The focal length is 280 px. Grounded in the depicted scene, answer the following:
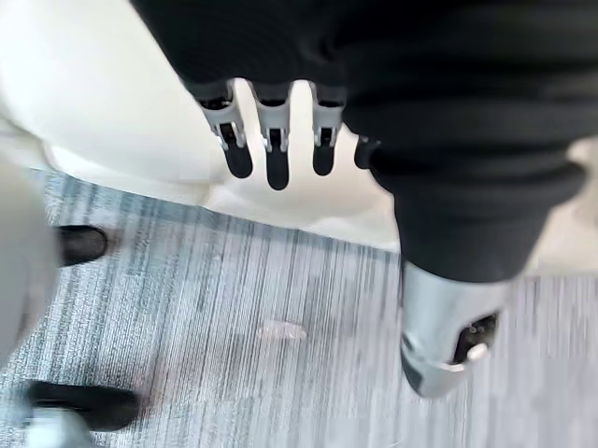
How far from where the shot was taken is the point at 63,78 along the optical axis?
0.215 m

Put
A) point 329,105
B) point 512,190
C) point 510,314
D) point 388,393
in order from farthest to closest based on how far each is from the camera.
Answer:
1. point 510,314
2. point 388,393
3. point 329,105
4. point 512,190

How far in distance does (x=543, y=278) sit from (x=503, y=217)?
5.849 feet

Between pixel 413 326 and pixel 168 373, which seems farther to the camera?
pixel 168 373

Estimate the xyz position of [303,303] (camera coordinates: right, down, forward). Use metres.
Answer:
(-0.009, 0.187, 0.730)

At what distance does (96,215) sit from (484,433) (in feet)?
4.646

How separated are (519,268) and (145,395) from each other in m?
0.691

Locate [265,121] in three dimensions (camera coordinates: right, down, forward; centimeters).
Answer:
(-2.3, -6.2, 16.0)

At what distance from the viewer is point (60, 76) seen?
0.702ft

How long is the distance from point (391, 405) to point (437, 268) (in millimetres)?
951

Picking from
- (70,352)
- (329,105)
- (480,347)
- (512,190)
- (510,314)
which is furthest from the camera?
(510,314)

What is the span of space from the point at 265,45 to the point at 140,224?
0.615 m

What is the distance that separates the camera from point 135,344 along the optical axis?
0.558 m

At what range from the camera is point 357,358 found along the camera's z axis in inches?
31.27

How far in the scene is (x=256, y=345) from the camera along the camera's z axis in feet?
2.178

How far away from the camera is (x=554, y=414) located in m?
1.330

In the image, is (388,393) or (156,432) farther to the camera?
(388,393)

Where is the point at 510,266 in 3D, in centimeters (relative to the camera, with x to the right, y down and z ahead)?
(4.4, 0.8, 6.1)

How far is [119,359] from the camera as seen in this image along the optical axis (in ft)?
1.787

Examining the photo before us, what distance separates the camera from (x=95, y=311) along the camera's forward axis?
1.760 feet

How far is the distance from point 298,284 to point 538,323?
1310 mm

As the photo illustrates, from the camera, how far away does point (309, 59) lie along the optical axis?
0.204 ft
